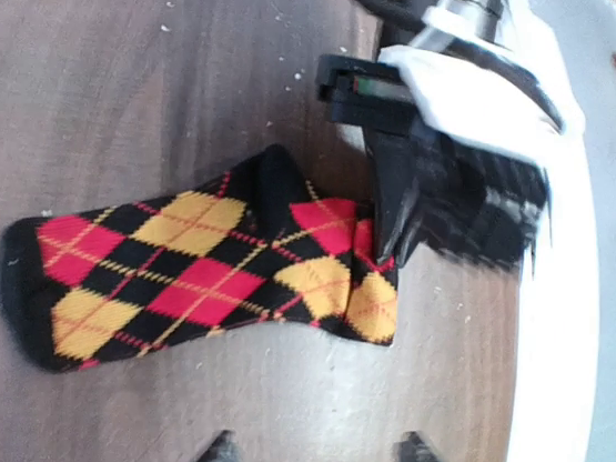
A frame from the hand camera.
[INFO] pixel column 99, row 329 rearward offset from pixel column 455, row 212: 73 mm
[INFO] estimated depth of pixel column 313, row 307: 190 mm
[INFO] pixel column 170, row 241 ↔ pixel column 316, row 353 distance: 97 mm
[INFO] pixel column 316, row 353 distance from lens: 196 mm
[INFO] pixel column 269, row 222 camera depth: 193 mm
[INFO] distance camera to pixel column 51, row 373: 148 mm
